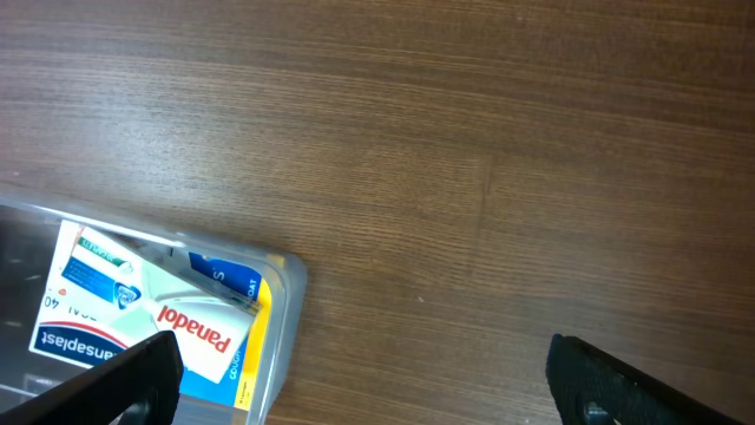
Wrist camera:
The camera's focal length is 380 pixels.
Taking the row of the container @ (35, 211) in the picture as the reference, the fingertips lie below it.
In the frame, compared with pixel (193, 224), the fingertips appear lower.
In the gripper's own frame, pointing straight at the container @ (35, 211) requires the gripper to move down.
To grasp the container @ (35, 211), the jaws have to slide left.
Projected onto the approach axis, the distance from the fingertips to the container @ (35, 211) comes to 0.209 m.
